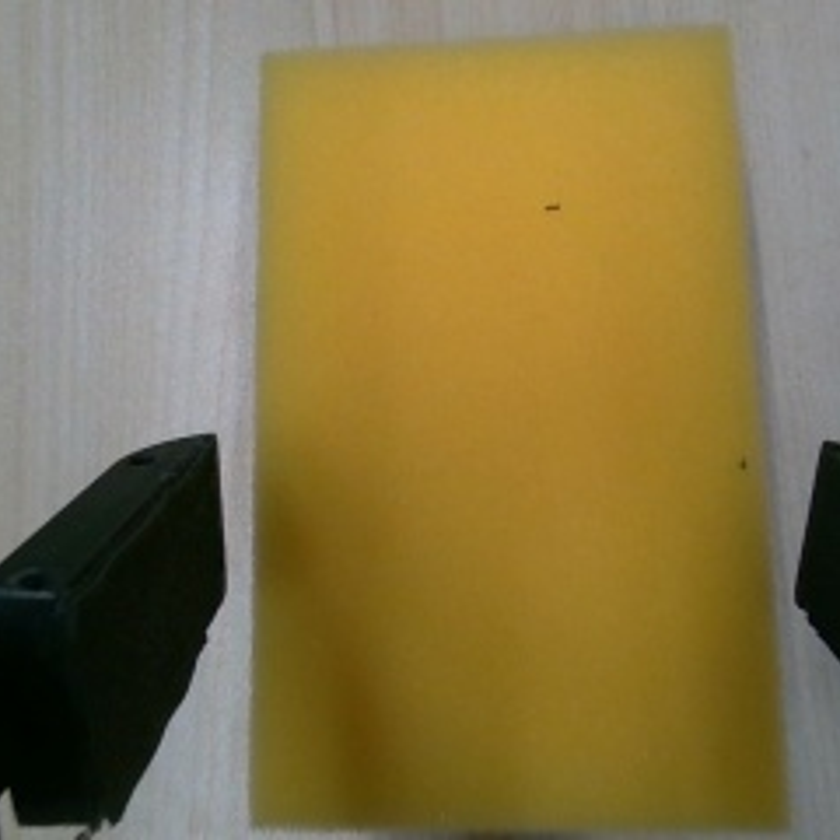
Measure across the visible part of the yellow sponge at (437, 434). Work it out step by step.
Physical span ≈ 6.8 cm
Edges: (257, 440), (757, 426)
Span in pixels = √((757 − 257)² + (440 − 426)²) = 500 px
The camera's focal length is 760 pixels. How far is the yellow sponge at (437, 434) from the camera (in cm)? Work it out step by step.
Depth = focal length × physical span ÷ span in pixels = 760 × 6.8 ÷ 500 = 10.3 cm
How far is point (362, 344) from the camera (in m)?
0.107
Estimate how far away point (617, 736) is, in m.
0.098
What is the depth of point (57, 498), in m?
0.142
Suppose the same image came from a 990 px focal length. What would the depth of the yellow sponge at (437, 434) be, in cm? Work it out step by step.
Depth = focal length × physical span ÷ span in pixels = 990 × 6.8 ÷ 500 = 13.5 cm
